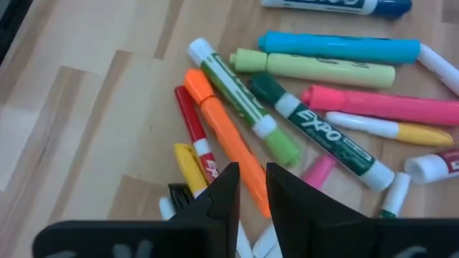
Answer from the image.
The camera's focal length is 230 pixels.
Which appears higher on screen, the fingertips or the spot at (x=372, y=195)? The fingertips.
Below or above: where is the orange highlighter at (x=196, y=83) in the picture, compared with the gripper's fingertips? Above.
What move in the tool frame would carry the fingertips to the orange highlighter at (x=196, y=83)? 36 mm left / 27 mm up / 84 mm forward.
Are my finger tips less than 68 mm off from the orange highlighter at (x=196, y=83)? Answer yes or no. No.
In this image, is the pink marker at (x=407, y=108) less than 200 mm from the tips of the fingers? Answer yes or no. Yes.
